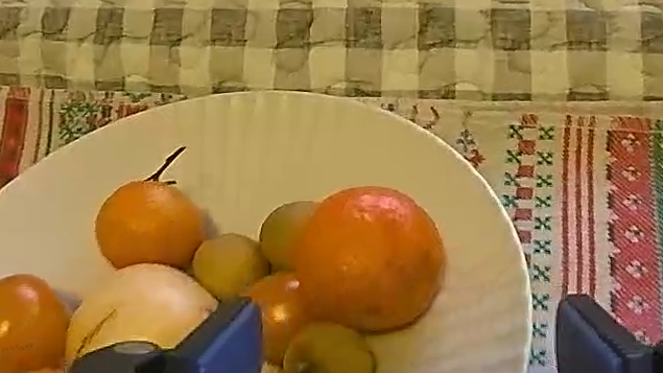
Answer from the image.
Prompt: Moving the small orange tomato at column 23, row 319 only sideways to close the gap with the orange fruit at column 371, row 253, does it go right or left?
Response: right

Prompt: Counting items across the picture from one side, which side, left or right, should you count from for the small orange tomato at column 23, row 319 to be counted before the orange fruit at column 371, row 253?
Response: left

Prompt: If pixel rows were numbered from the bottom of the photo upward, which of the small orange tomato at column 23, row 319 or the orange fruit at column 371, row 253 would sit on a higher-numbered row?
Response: the orange fruit

